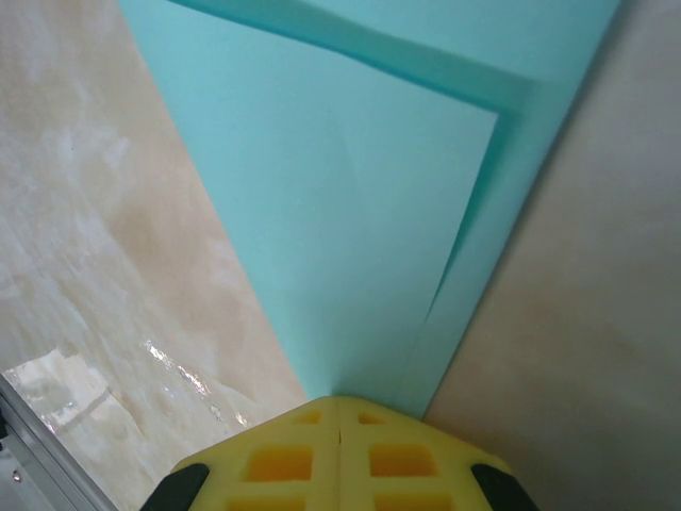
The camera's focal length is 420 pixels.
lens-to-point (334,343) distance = 8.6 cm
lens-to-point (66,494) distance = 25.8 cm
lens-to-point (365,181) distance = 7.2 cm
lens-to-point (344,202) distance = 7.6 cm
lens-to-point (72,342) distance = 17.6 cm
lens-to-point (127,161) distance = 11.2 cm
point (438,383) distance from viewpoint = 7.6 cm
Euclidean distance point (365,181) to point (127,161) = 7.5 cm
